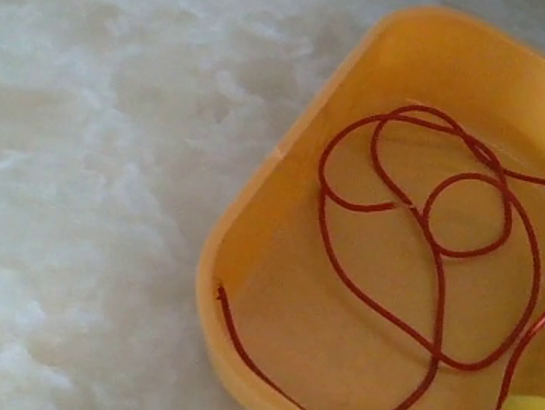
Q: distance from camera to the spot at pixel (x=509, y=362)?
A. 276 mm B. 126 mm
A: A.
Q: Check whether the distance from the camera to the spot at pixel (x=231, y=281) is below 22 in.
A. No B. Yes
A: B.
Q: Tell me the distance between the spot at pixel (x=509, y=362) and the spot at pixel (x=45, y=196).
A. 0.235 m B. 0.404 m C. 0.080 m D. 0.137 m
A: A.
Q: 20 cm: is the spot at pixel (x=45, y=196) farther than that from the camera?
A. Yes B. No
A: A.
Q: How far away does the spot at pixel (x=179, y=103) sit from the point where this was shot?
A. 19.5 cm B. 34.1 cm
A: B.
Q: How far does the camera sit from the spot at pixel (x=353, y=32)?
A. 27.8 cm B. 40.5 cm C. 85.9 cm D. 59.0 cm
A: B.
